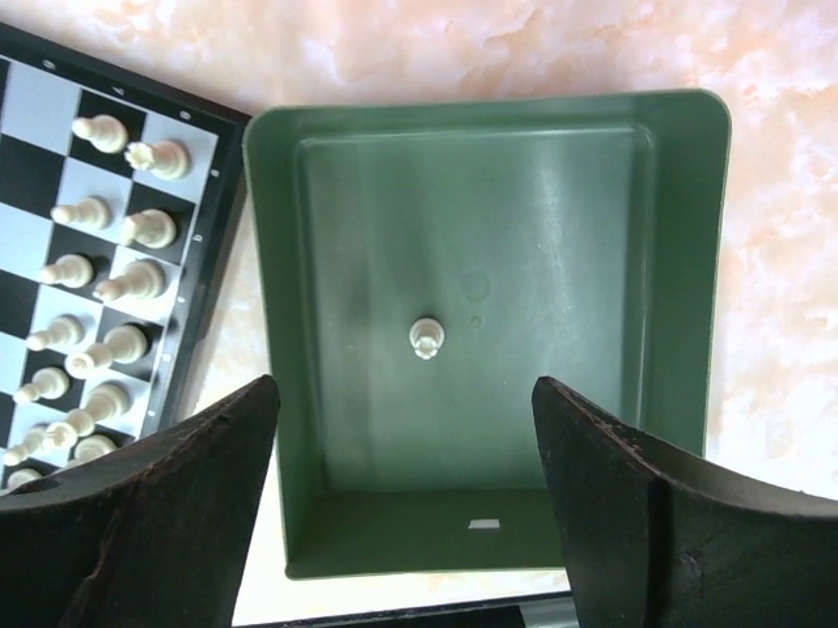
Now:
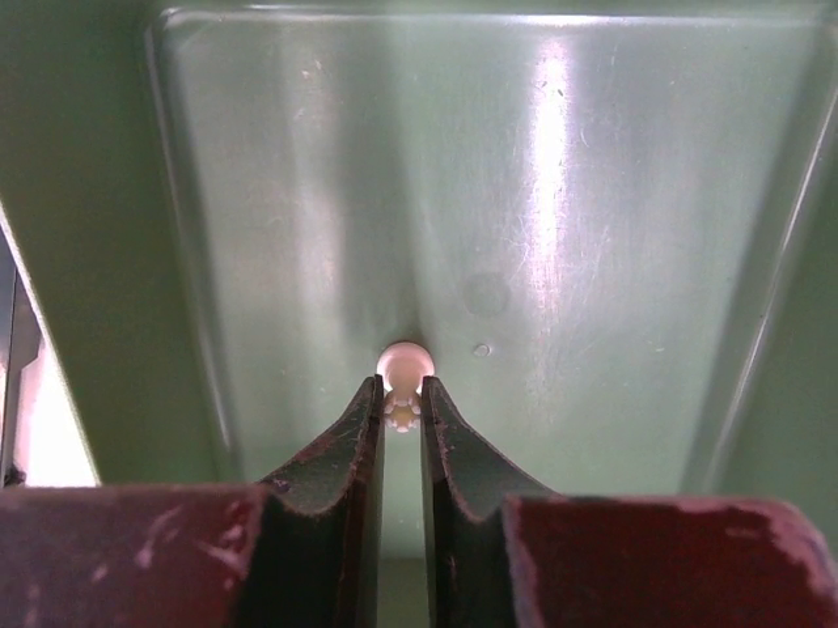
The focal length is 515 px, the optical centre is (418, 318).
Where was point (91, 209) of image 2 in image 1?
[276, 232]
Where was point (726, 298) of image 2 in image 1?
[620, 280]
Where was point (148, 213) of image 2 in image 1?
[291, 243]
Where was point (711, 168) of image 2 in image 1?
[593, 204]
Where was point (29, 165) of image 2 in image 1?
[263, 206]
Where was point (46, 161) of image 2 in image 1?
[266, 206]
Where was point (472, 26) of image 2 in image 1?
[455, 143]
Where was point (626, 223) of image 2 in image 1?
[551, 238]
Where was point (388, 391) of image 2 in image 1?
[421, 344]
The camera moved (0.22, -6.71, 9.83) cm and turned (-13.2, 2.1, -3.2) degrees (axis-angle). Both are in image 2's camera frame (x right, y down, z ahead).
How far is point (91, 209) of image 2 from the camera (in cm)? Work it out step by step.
In image 1: (276, 232)
Lens distortion: small
Corrected for the turn = (276, 232) rotated by (13.2, -2.1, 3.2) degrees = (253, 92)
Disparity in x = 253 - 91 = 162 px
Pixels from centre = 253 - 418 = -165 px
Depth = (focal length × move right - pixels from centre × move ahead) / disparity = (515 × 0.22 - (-165) × 9.83) / 162 = (113.3 - (-1621.95)) / 162 = 1735.25 / 162 = 10.7 cm
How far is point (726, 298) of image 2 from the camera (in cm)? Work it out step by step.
In image 1: (620, 280)
Lens distortion: small
Corrected for the turn = (620, 280) rotated by (13.2, -2.1, 3.2) degrees = (612, 169)
Disparity in y = 169 - 298 = -129 px
Pixels from centre = 169 - 318 = -149 px
Depth = (focal length × move down - pixels from centre × move ahead) / disparity = (515 × (-6.71) - (-149) × 9.83) / (-129) = (-3455.65 - (-1464.67)) / (-129) = -1990.98 / (-129) = 15.4 cm
